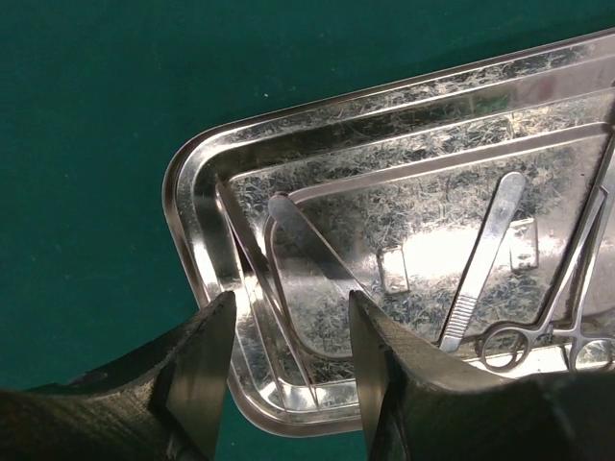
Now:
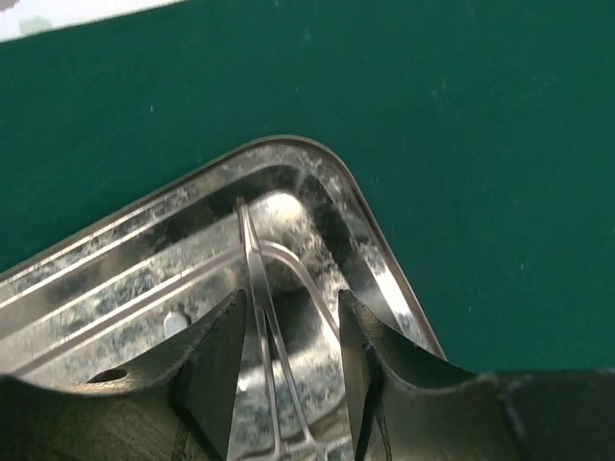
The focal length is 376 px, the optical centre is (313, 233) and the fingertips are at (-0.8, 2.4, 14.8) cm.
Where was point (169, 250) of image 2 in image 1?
[537, 107]
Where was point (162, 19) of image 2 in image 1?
out of view
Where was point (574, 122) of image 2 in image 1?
out of view
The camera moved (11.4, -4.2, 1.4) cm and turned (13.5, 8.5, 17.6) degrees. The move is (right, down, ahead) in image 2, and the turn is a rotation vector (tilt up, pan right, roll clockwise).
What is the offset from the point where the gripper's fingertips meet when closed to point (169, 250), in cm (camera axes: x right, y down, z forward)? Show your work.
Same point in image 1: (537, 107)
Lens distortion: small
Without the rotation = (537, 107) rotated by (-13.5, -8.5, -17.6) degrees = (428, 158)
Shift in x = 428 - 169 = 259 px
Pixels from centre = 428 - 313 = 115 px
Depth = (focal length × move right - pixels from centre × move ahead) / shift = (376 × 11.4 - 115 × 1.4) / 259 = (4286.4 - 161) / 259 = 4125.4 / 259 = 15.9 cm
Right of the camera = (x - centre x) × depth / focal length = (169 - 313) × 15.9 / 376 = -6.1 cm
Down from the camera = (y - centre y) × depth / focal length = (250 - 233) × 15.9 / 376 = 0.7 cm
Offset = (right, down, depth) - fingertips = (-6.1, 0.7, 15.9) - (-0.8, 2.4, 14.8) = (-5.3, -1.7, 1.1) cm
Is that point where the fingertips would close? no
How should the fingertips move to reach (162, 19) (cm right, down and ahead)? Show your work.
Same point in image 1: out of view, so can't triangulate
Depth by eye ≈ 15.3 cm
Right of the camera = (x - centre x) × depth / focal length = (162 - 313) × 15.3 / 376 = -6.1 cm
Down from the camera = (y - centre y) × depth / focal length = (19 - 233) × 15.3 / 376 = -8.7 cm
Offset = (right, down, depth) - fingertips = (-6.1, -8.7, 15.3) - (-0.8, 2.4, 14.8) = (-5.3, -11.1, 0.5) cm
Is that point where the fingertips would close? no
